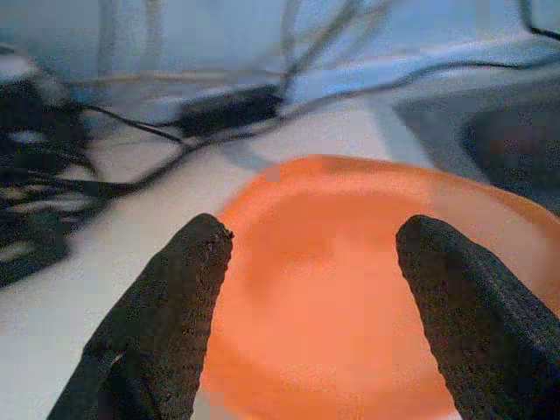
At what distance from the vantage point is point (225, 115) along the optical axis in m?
0.447

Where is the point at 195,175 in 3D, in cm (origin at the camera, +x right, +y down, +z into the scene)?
(-9.0, -4.2, 38.6)

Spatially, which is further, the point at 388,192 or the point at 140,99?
the point at 140,99

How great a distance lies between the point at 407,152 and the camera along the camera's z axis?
356 millimetres

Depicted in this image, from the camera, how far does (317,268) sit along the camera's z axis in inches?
9.70

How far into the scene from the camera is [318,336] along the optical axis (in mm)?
207

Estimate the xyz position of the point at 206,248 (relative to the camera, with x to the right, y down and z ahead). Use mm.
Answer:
(-18, 8, 90)

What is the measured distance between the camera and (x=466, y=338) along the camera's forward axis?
72mm

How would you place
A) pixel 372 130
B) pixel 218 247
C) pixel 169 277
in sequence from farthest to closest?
pixel 372 130, pixel 218 247, pixel 169 277

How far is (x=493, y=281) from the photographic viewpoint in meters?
0.067

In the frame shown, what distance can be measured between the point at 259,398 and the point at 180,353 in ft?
0.425

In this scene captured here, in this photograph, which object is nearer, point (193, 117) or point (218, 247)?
point (218, 247)

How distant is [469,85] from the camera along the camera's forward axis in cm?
43.9

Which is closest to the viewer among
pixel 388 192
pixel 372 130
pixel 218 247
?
pixel 218 247

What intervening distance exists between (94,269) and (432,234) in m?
0.288

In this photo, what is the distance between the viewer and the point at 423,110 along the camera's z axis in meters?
0.412

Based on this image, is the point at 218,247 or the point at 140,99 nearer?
the point at 218,247

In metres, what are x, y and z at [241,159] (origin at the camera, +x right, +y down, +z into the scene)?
(-0.041, -0.060, 0.395)

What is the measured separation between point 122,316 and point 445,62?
0.516 m

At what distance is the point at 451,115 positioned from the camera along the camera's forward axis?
1.299 feet

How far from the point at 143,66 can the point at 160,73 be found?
0.073 ft

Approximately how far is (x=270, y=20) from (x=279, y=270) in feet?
1.069

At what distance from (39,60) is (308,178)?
0.411 m
